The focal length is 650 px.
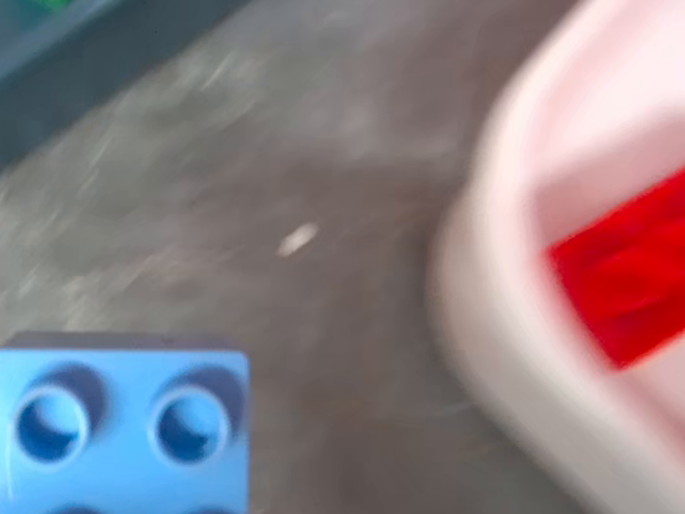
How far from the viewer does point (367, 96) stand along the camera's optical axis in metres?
0.224

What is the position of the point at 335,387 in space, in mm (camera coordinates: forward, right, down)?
(197, -4, 34)

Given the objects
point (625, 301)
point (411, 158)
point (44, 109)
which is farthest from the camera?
point (411, 158)

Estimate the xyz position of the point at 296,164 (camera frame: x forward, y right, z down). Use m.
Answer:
(0.212, -0.016, -0.027)

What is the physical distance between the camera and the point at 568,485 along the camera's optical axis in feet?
0.673

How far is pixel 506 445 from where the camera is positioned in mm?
205

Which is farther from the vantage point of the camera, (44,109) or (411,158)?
(411,158)

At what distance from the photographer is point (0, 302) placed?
0.581 feet

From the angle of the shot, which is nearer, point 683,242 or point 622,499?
point 622,499

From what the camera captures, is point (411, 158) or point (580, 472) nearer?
point (580, 472)

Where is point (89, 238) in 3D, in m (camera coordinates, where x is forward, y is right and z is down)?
(0.189, -0.076, -0.005)

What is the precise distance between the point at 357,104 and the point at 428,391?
0.277 ft

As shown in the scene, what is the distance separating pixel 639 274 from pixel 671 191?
2.3 cm

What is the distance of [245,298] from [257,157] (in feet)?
0.140

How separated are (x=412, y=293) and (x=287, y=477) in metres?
0.062

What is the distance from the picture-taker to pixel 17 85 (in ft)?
0.462

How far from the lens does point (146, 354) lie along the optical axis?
3.05 inches

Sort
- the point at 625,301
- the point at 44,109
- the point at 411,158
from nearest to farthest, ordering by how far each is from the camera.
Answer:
the point at 44,109, the point at 625,301, the point at 411,158

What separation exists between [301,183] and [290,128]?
0.018 m

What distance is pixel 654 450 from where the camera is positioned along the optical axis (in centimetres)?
14.1

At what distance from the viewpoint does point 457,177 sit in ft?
0.732

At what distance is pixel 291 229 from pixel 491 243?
0.073m

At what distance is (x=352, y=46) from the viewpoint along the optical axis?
22.8cm
